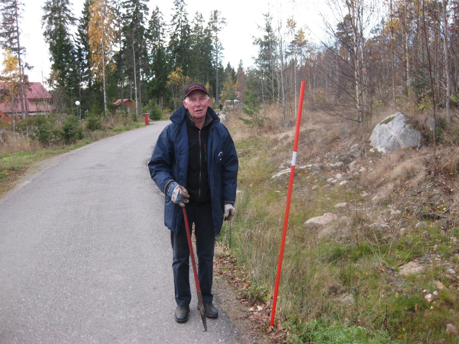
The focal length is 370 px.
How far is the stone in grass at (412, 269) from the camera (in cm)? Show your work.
Edges: (399, 270), (423, 266)
Real span ≈ 30.0 cm
Span in the image = sqrt((423 - 399)^2 + (270 - 266)^2) = 24 px
Distance = focal length * real span / span in the image = 370 * 30.0 / 24 = 462.5 cm
